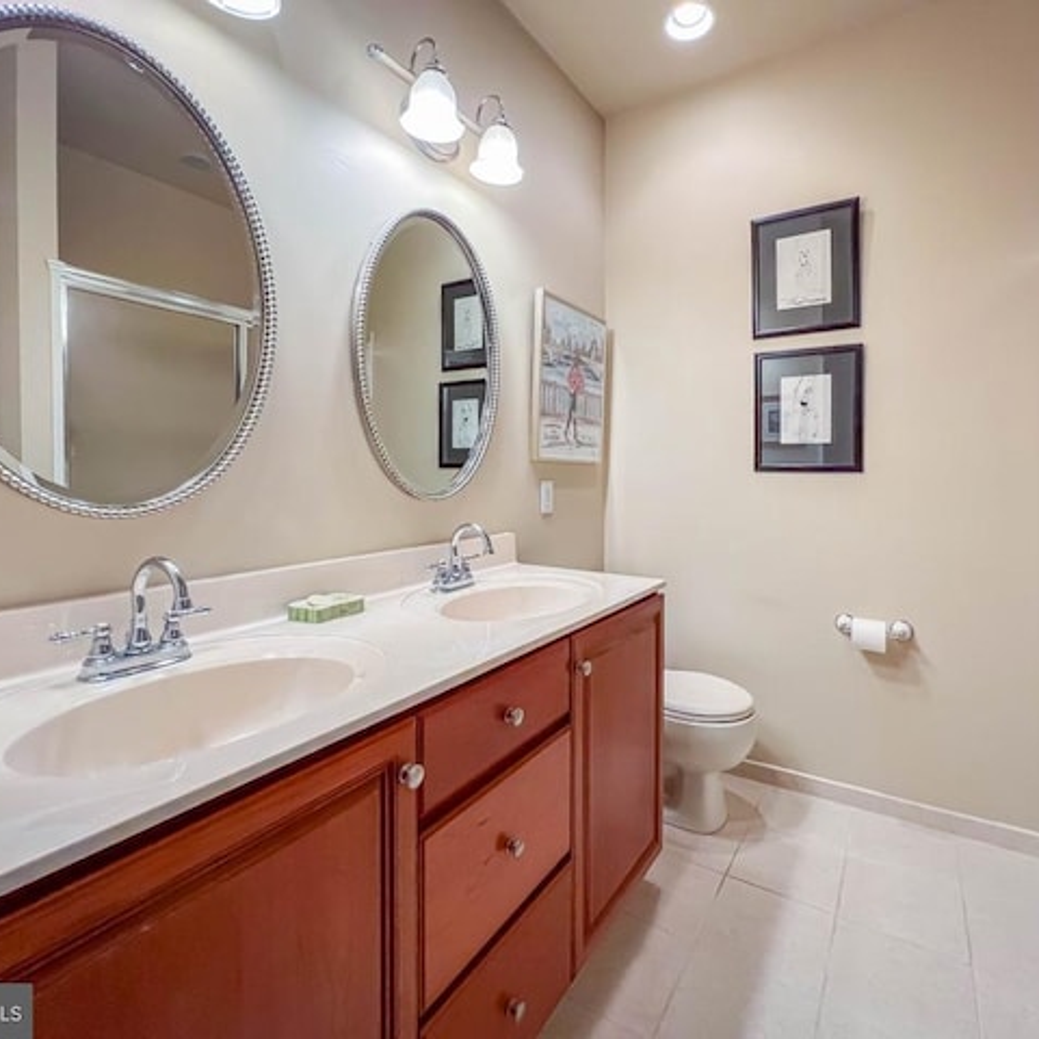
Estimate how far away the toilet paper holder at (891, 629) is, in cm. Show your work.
Edges: (834, 625), (914, 633)
Actual span ≈ 26.2 cm
Span in pixels = √((914 - 834)² + (633 - 625)²) = 80 px
Focal length ≈ 580 px
Depth = focal length · actual span / span in pixels = 580 · 26.2 / 80 = 189.9 cm
